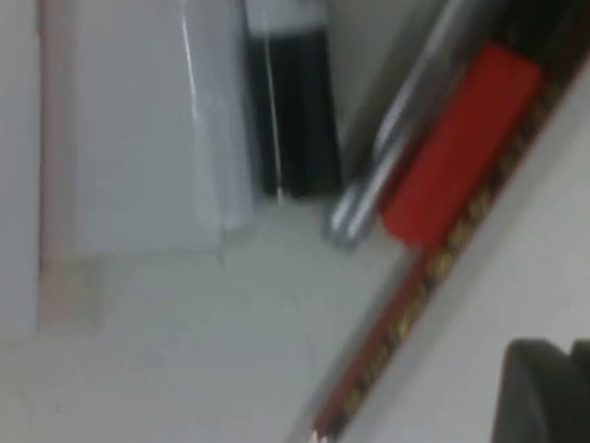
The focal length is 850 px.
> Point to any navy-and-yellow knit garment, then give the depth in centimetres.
I can't see the navy-and-yellow knit garment here.
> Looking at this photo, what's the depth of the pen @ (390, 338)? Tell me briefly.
Estimated at 19.3 centimeters.
